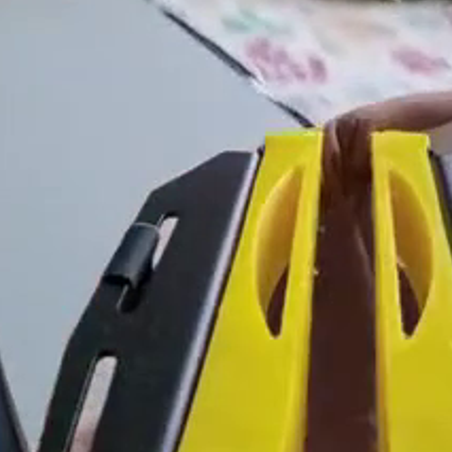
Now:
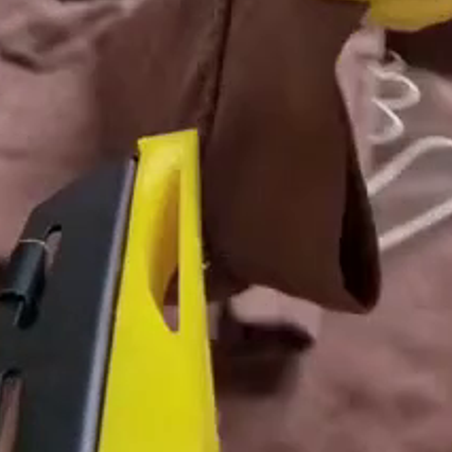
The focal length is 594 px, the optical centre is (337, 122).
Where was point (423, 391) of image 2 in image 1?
out of view
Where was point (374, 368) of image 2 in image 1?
out of view
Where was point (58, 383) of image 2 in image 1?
on the gripper
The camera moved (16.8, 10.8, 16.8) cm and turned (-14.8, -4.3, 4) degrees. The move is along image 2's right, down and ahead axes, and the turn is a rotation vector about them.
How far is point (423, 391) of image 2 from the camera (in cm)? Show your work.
Same point in image 1: out of view, so can't triangulate
Depth ≈ 25.5 cm
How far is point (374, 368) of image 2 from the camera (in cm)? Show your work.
Same point in image 1: out of view, so can't triangulate
Depth ≈ 26.6 cm
